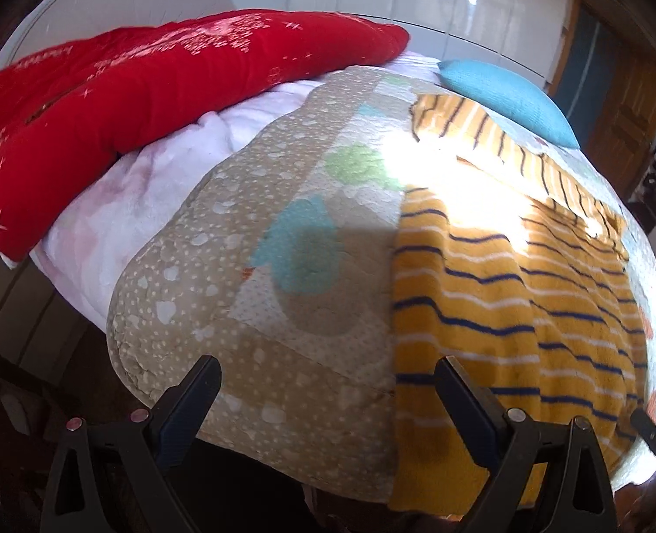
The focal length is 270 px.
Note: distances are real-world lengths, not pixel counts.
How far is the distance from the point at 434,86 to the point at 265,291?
0.664 metres

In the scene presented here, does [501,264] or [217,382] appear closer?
[217,382]

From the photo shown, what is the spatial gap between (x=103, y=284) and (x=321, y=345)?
0.610 feet

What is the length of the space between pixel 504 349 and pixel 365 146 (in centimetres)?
26.1

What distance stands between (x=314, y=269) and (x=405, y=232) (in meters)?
0.071

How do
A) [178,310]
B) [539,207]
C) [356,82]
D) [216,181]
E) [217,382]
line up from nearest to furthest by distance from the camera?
[217,382] → [178,310] → [216,181] → [539,207] → [356,82]

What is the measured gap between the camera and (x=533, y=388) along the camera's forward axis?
112mm

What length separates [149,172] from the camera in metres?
0.257

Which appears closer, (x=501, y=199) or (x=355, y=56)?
(x=501, y=199)

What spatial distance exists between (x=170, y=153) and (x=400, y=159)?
0.291 m

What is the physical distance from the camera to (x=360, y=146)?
0.960 ft

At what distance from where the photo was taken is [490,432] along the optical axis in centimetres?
5.8

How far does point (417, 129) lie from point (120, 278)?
36.7 cm

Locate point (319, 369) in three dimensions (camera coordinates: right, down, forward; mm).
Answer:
(-5, 57, 141)

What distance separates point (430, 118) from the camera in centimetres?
30.3

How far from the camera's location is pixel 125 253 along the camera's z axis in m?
0.174

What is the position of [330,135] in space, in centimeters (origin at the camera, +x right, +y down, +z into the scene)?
(0.3, -16.0, 30.0)

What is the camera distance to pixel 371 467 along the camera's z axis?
0.133 metres

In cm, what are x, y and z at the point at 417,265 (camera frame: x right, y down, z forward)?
(5.5, -0.1, 15.8)

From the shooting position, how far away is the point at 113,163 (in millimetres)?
257

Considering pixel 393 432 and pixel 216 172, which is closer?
pixel 393 432

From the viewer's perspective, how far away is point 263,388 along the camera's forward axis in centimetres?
14.1

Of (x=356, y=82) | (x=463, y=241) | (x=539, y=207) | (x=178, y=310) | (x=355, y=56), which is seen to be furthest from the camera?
(x=355, y=56)
